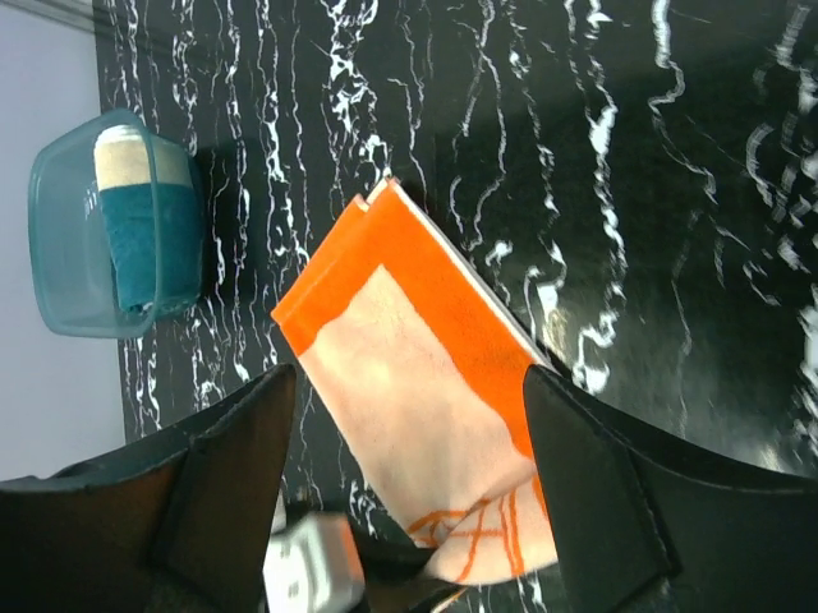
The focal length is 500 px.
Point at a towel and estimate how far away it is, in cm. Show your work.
Location: (413, 354)
Opposite edges: (330, 233), (552, 562)
Size in pixels = sqrt((552 - 330)**2 + (562 - 233)**2) = 397 px
Physical size ~ 29.7 cm
Depth = focal length * physical size / size in pixels = 500 * 29.7 / 397 = 37.4 cm
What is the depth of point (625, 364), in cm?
31.3
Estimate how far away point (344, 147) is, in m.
0.442
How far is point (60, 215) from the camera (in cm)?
71.4
